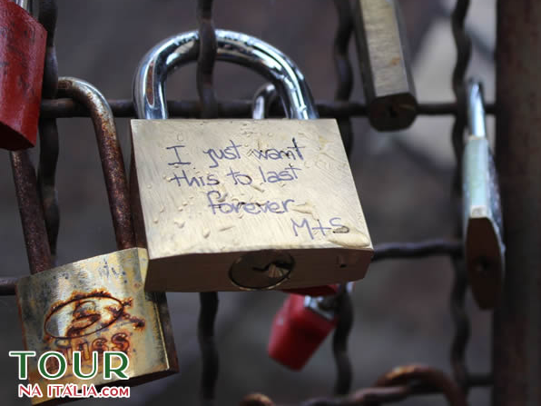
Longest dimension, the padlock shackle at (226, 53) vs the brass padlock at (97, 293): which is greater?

The brass padlock

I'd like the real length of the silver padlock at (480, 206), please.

2.6 inches

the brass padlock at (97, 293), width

1.3 inches

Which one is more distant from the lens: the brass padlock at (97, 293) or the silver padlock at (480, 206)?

The silver padlock

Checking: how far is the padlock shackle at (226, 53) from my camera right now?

11.5 inches

